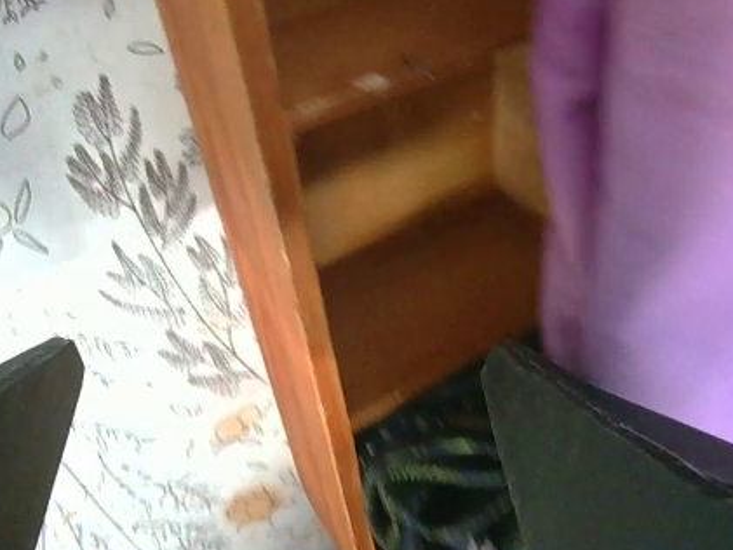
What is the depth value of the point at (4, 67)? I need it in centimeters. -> About 13.1 centimetres
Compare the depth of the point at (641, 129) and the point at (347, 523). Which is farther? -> The point at (347, 523)
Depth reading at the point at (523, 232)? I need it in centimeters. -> About 20.1 centimetres
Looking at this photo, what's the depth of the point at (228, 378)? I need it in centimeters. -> About 20.7 centimetres
